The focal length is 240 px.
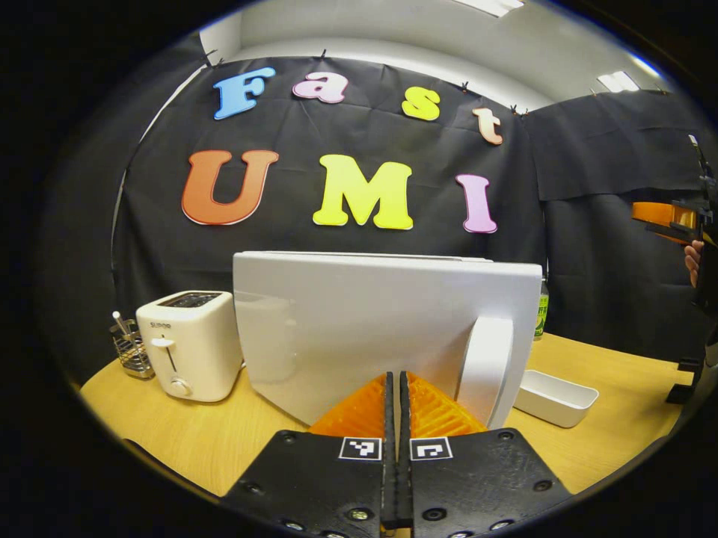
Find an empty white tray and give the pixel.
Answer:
(553,396)

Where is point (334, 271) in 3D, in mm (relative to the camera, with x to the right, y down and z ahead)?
(-17, 2, 168)

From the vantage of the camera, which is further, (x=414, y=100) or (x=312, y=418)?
(x=414, y=100)

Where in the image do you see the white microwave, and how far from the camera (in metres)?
(374, 328), 0.153 metres

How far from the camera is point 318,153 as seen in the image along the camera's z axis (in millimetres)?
720

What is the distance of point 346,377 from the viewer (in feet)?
0.56

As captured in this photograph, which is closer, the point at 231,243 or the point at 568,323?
the point at 231,243

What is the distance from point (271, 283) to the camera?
21.0 centimetres

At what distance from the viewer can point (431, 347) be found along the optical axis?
0.439ft

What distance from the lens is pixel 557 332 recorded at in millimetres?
769

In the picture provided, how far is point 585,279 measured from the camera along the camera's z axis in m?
0.67

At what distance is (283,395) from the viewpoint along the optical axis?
0.23 meters

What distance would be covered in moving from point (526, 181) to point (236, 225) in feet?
3.94

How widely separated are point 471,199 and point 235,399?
98.7 cm

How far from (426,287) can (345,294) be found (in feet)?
0.19

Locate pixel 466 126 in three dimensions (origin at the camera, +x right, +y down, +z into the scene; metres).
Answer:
(0.444, -0.741, 0.821)

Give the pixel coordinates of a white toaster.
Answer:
(187, 344)

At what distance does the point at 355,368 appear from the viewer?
16.4 centimetres

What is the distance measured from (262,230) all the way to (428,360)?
655mm

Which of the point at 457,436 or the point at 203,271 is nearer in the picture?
the point at 457,436

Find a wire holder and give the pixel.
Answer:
[129, 350]
